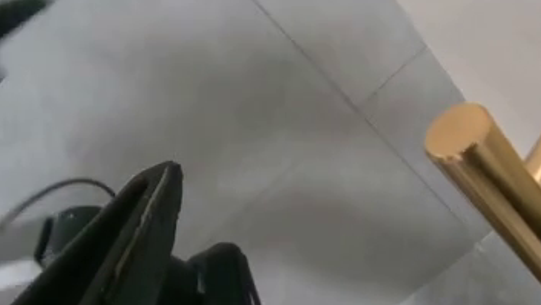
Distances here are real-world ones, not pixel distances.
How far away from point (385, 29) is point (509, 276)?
0.565 meters

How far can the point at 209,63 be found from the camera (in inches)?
25.58

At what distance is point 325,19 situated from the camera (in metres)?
0.624

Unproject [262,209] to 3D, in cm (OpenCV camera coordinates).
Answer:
(-1.0, 9.1, 80.0)

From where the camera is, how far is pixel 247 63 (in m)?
0.652

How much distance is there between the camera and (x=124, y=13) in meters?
0.613

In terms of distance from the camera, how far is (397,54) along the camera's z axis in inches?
25.81

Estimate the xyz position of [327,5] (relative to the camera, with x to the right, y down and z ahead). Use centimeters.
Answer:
(7.1, -17.7, 61.6)

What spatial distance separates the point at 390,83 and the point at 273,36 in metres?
0.171

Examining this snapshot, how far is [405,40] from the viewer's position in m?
0.646

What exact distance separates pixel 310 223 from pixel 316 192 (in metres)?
0.067

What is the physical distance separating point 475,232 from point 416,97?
326 mm

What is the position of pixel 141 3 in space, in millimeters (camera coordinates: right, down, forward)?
(-143, -167, 607)

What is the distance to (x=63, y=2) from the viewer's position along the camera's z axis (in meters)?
0.603

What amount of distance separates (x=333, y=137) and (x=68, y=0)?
1.196 ft

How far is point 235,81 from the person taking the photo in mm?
665

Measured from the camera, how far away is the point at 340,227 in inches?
32.75

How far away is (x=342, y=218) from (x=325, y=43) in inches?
12.03
